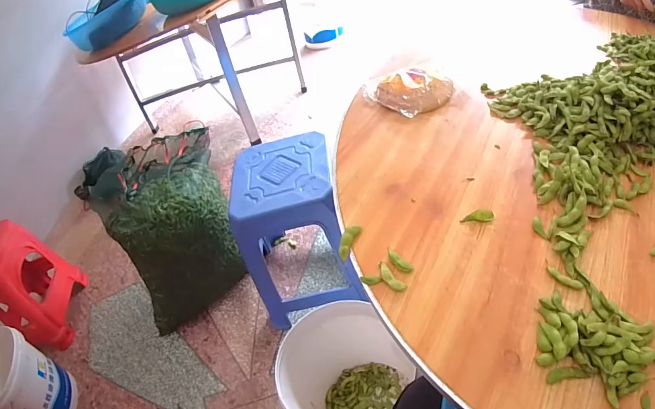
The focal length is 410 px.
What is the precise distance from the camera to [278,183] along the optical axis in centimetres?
104.3

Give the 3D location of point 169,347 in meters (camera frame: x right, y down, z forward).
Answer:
(-0.603, 0.484, 1.359)

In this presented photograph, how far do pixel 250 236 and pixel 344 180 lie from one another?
1.709 feet

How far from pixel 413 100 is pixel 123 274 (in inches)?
60.94

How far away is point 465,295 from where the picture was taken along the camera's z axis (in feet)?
1.389

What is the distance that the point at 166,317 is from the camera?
134.5cm

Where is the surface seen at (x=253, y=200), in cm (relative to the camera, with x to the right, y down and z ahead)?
(-18.7, -1.3, 103.0)

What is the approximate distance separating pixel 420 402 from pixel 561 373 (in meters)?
0.276

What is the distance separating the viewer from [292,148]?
44.05 inches

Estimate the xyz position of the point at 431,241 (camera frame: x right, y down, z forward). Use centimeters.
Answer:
(12.4, 4.4, 48.1)

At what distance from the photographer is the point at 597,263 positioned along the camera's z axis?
406mm

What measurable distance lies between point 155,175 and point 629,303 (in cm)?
128.1

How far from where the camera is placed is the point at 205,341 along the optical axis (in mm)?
1341

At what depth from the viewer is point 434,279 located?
0.446m

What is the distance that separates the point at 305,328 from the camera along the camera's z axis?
0.960 metres

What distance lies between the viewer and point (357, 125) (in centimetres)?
66.4
